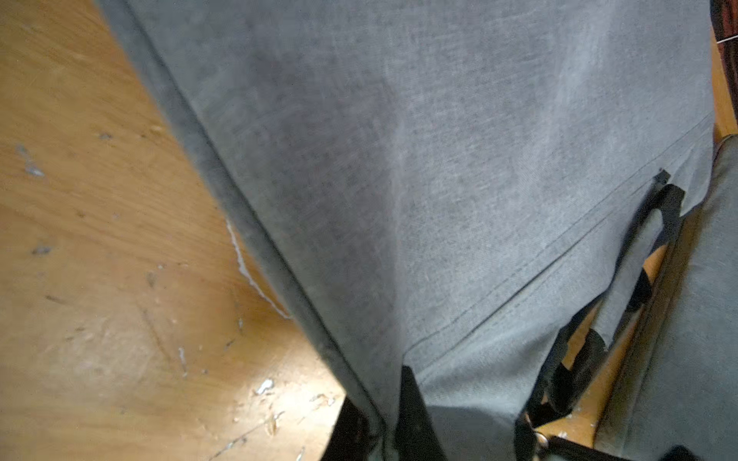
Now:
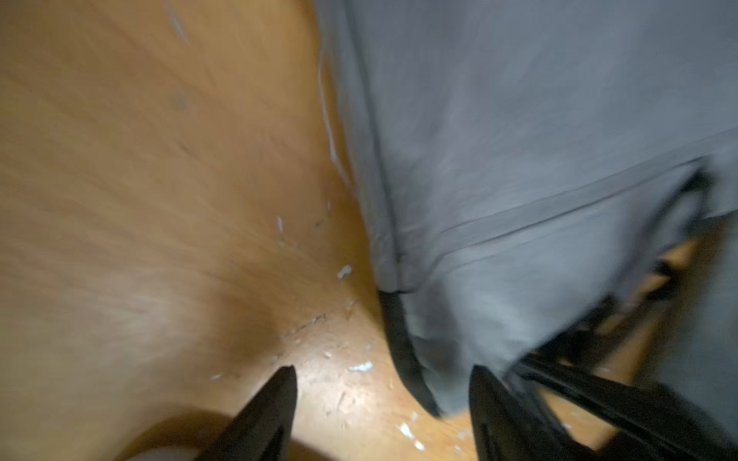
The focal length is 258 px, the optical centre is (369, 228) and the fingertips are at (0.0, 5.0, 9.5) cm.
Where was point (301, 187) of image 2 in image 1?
[206, 311]
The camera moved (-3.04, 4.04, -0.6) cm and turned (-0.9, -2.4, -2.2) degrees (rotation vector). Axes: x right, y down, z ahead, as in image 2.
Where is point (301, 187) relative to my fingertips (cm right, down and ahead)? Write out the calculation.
Match in image 1: (206, 311)
Lens distortion: small
Corrected for the turn = (206, 311) rotated by (0.9, 2.4, 2.2) degrees = (219, 299)
Disparity in y = 299 - 187 = 112 px
Pixels from centre = 299 - 228 = 71 px
Depth = (focal length * move down - pixels from centre * move ahead) / disparity = (258 * 4.04 - 71 * (-0.6)) / 112 = (1042.32 - (-42.6)) / 112 = 1084.92 / 112 = 9.7 cm
Right of the camera = (x - centre x) * depth / focal length = (301 - 369) * 9.7 / 258 = -2.6 cm
Down from the camera = (y - centre y) * depth / focal length = (187 - 228) * 9.7 / 258 = -1.5 cm
From the fingertips = (right, down, depth) - fingertips = (-2.6, -1.5, 9.7) - (0.0, 5.0, 9.5) = (-2.6, -6.5, 0.2) cm
Between the fingers? no
